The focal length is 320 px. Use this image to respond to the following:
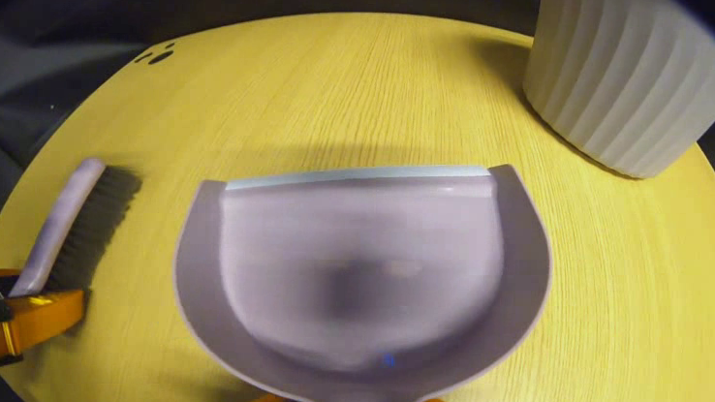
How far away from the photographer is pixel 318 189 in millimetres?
165

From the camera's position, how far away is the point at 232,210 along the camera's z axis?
0.167 meters

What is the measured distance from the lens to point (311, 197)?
0.543ft

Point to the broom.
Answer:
[74, 223]

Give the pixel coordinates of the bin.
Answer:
[621, 73]

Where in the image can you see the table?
(645, 310)

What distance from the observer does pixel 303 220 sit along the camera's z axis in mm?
164

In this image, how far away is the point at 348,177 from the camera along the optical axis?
16.5 cm

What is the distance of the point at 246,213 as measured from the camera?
16.6cm
